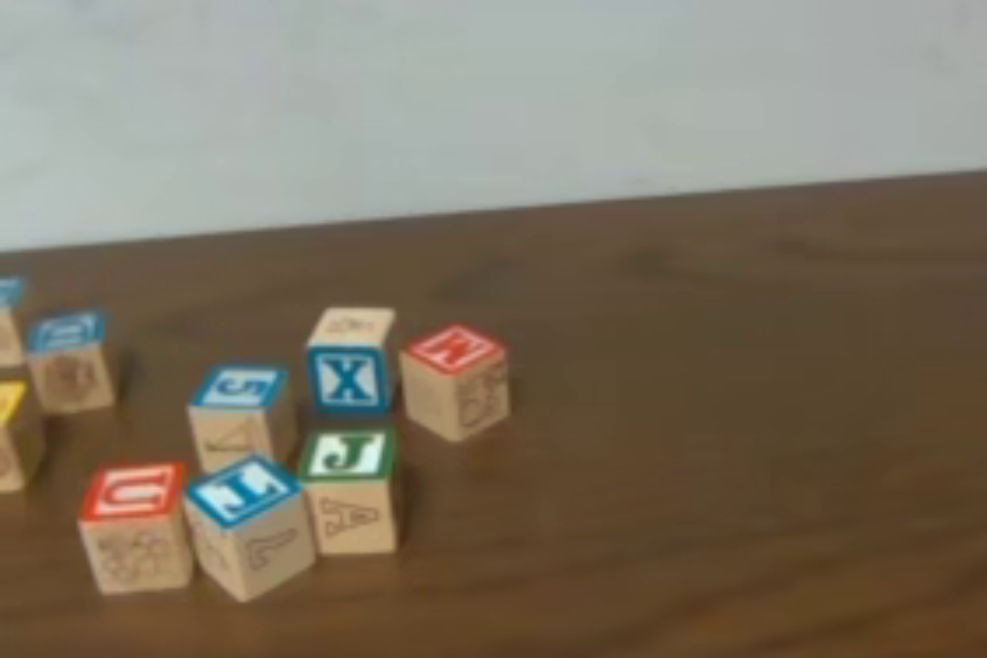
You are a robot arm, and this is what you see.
1. Could you tell me the width of the cube located at (x=246, y=502) in cm? Format: JSON
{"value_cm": 3.6}
